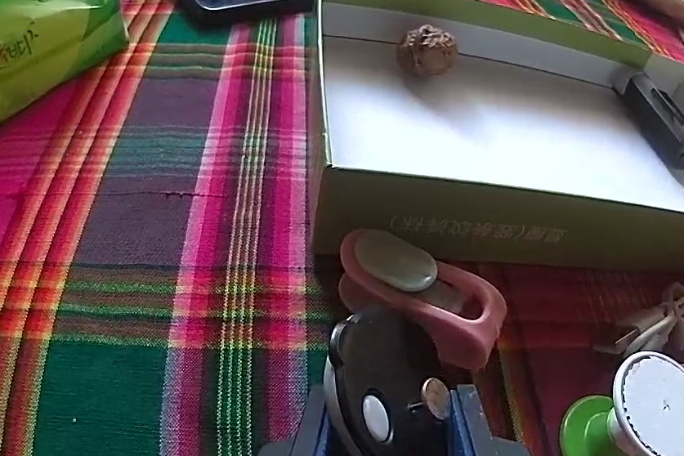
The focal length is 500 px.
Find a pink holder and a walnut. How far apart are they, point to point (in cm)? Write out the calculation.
Pink holder: at (467, 342), depth ≈ 12.7 cm
Walnut: at (426, 51), depth ≈ 21.2 cm
Offset across the image ≈ 11.8 cm
Depth offset = 21.2 - 12.7 = 8.5 cm
Straight-line distance = √(offset across the image² + depth offset²) = √(11.8² + 8.5²) = 14.5 cm
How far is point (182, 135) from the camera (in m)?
0.178
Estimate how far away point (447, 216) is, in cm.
14.5
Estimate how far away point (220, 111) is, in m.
0.190
